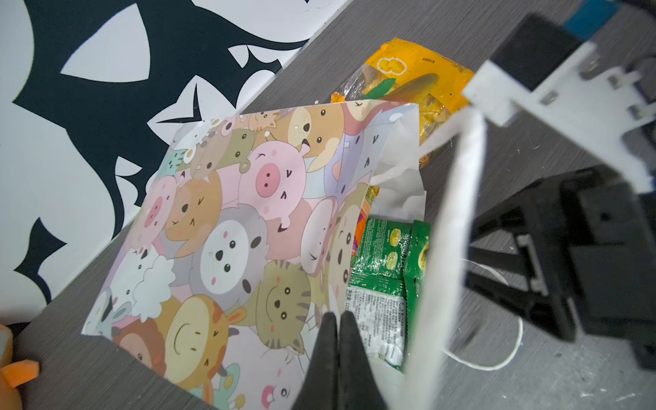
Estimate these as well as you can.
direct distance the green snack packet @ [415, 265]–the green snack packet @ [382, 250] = 1.4 in.
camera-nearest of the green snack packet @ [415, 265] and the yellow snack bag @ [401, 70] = The green snack packet.
